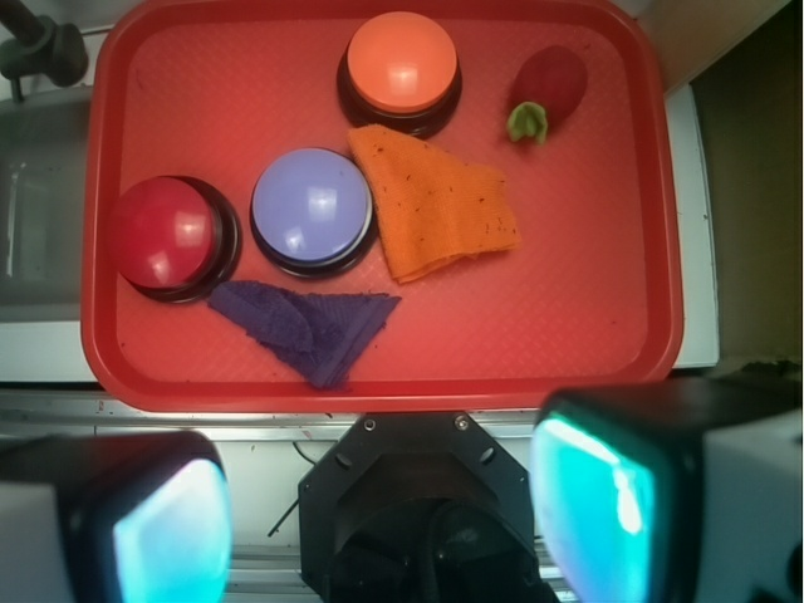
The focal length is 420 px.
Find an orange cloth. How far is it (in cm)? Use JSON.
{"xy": [435, 209], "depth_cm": 26.3}
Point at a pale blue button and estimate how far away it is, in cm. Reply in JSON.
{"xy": [313, 211], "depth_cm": 26.4}
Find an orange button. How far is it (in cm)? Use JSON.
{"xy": [398, 69], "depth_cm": 27.3}
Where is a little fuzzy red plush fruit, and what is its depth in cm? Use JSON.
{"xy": [552, 87], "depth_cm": 25.9}
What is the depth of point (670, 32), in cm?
27.6
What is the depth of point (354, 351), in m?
0.287
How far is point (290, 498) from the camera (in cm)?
28.8
